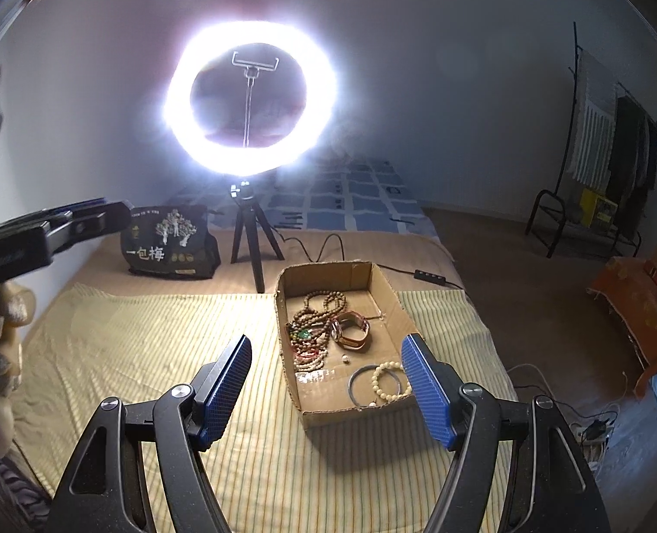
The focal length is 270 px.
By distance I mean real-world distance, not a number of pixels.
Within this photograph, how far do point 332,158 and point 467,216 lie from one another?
112.3 cm

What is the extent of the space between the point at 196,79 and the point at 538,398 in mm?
494

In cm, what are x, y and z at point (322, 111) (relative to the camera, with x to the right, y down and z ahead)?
(-1.0, -24.4, 37.0)

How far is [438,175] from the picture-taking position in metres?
1.642

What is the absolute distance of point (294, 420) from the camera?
0.949 feet

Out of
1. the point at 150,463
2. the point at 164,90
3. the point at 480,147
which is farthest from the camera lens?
the point at 480,147

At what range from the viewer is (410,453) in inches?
9.88

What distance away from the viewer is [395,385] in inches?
12.83

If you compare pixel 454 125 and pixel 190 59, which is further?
pixel 454 125

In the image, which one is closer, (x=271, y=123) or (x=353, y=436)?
(x=353, y=436)

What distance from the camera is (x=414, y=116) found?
1434 millimetres

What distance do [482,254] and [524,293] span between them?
0.351 metres

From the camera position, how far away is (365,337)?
0.378 m

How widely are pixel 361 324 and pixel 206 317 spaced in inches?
10.35

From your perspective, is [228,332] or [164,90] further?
[164,90]

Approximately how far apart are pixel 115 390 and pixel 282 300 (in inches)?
12.49

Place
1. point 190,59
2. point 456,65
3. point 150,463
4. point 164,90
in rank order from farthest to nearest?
point 456,65, point 164,90, point 190,59, point 150,463

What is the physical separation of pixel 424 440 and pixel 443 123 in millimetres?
1753

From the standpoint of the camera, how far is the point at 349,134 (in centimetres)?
109.2

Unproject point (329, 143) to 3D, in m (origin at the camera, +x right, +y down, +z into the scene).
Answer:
(0.006, -0.555, 1.113)

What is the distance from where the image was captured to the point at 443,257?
0.625 m

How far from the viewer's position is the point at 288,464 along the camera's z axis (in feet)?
0.785

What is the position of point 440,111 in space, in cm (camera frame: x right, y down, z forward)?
(71.8, -99.4, 139.5)
